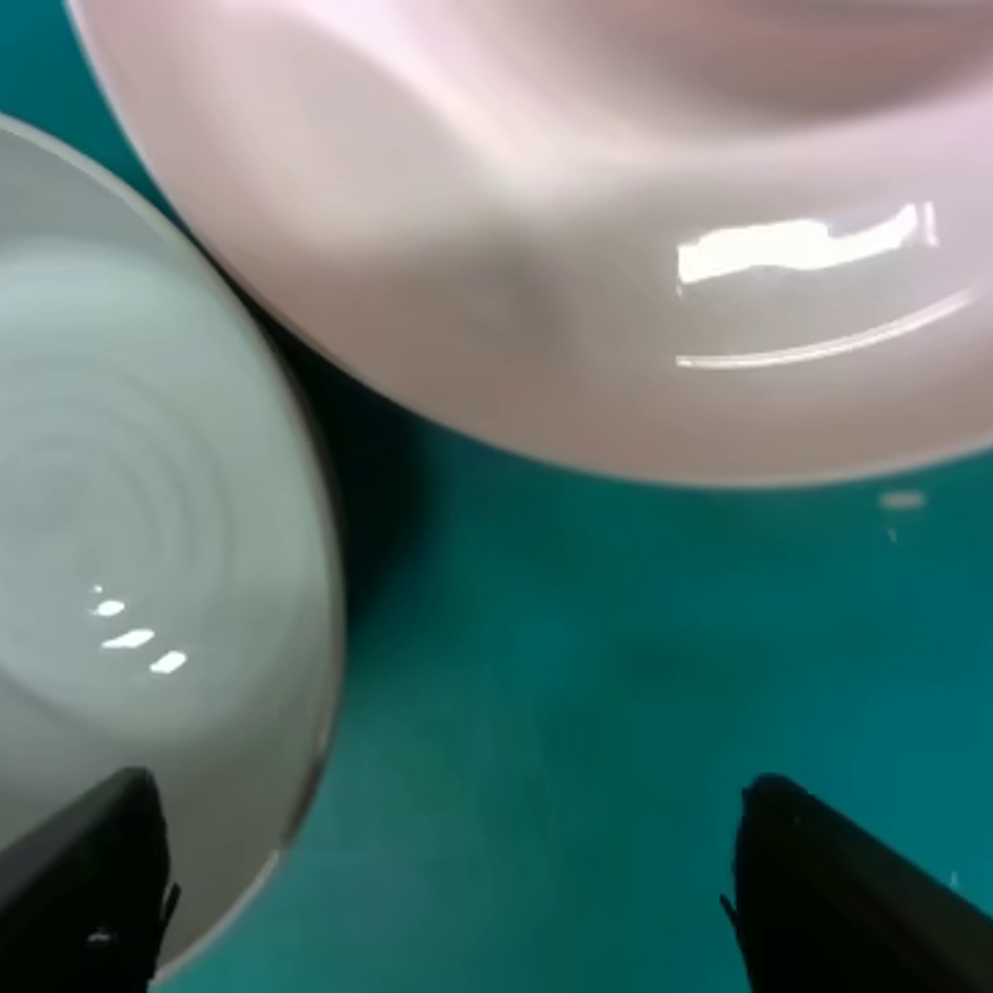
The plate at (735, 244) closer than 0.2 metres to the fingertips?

yes

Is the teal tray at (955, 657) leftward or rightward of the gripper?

My answer: right.

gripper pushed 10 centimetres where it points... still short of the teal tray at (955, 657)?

no

